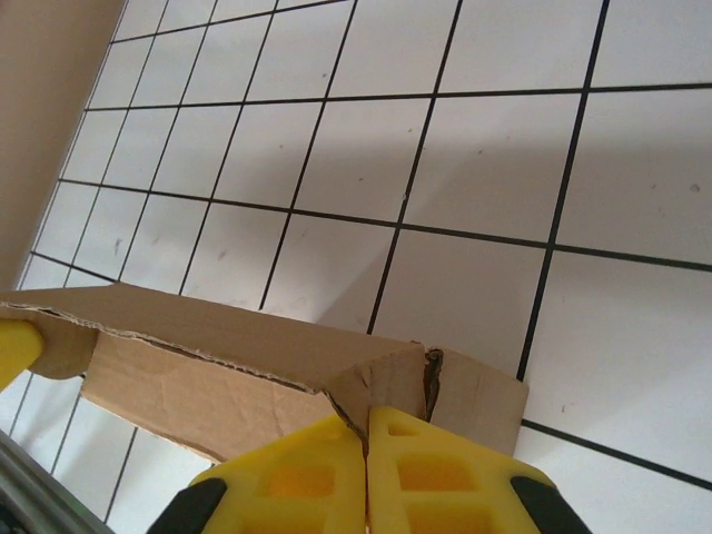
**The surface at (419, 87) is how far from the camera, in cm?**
32.6 cm.

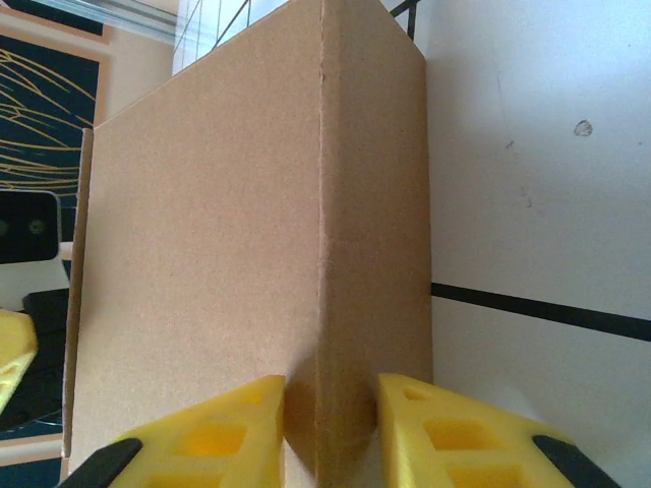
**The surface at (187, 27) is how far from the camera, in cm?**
56.3 cm.

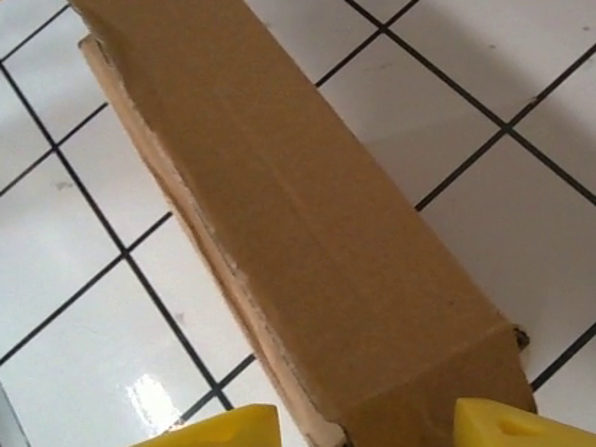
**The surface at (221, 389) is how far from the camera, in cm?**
29.2 cm.

